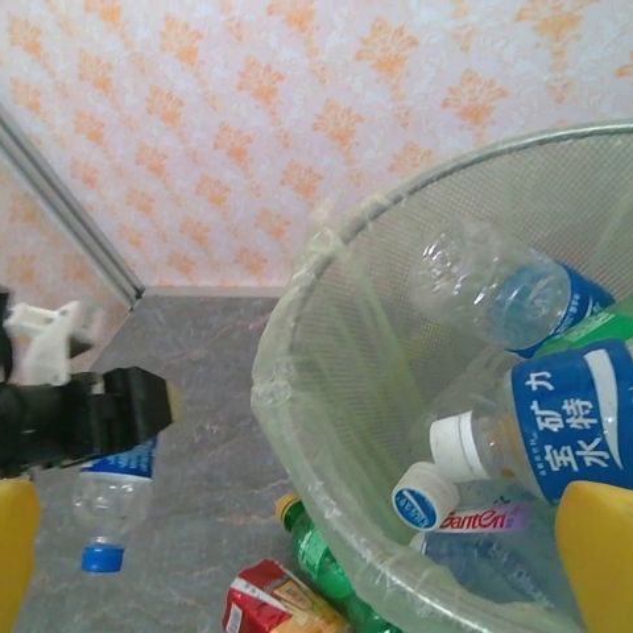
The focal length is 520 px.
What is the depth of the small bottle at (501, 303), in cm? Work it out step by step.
Real size ≈ 6.1 cm
Endpoints: (483, 339), (530, 248)
Apparent size = √((530 - 483)² + (339 - 248)²) = 102 px
Distance = focal length · real size / apparent size = 520 · 6.1 / 102 = 31.1 cm
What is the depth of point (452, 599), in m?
0.150
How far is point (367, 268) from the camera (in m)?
0.302
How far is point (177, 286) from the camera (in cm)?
89.1
